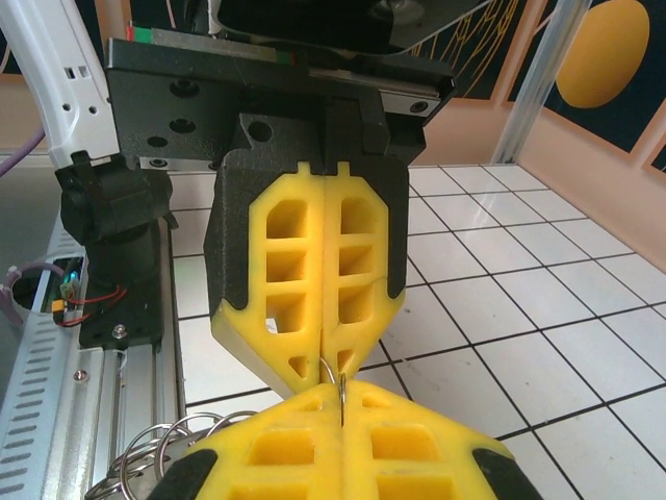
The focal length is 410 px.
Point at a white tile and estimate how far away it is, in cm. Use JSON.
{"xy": [546, 390], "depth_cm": 41.9}
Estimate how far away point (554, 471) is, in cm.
35.1
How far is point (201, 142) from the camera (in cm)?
11.9
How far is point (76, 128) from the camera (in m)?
0.331
